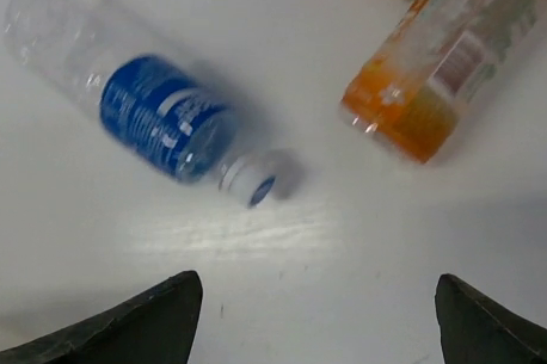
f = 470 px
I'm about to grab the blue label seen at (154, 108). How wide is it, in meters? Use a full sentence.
The true width of the blue label seen at (154, 108) is 0.057m.

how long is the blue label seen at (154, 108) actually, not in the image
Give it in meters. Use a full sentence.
Taking its longest dimension, the blue label seen at (154, 108) measures about 0.082m.

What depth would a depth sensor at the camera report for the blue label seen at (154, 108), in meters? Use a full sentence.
The camera is separated from the blue label seen at (154, 108) by 0.282m.

